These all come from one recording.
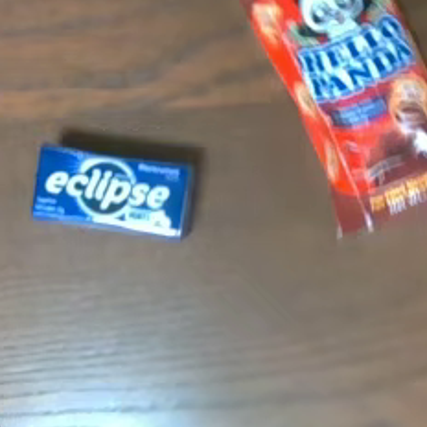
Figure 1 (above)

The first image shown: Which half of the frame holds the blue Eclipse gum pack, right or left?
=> Left
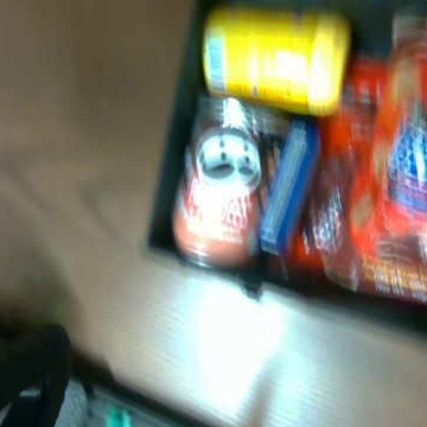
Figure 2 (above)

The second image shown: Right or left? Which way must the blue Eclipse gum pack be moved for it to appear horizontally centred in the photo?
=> Left
